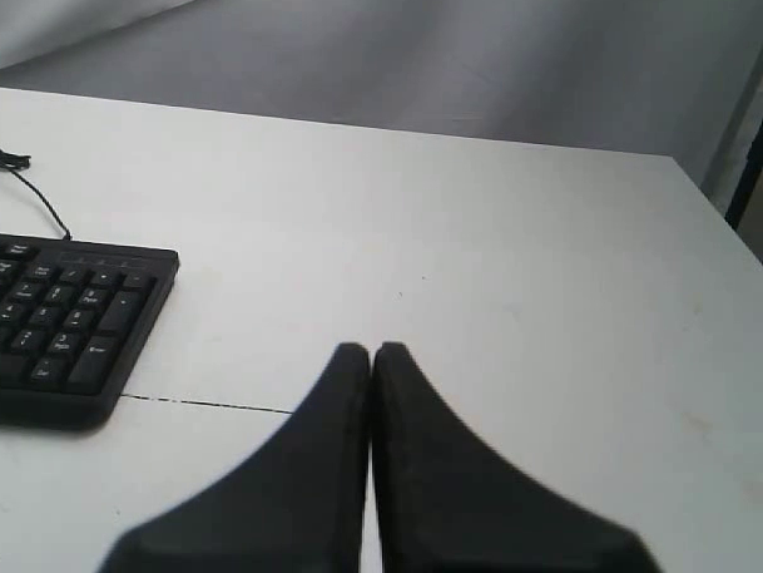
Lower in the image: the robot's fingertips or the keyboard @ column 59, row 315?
the robot's fingertips
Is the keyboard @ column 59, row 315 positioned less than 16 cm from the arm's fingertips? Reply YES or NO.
NO
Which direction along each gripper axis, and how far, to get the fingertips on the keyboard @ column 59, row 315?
left: 17.2 cm, down: 8.8 cm, forward: 22.2 cm
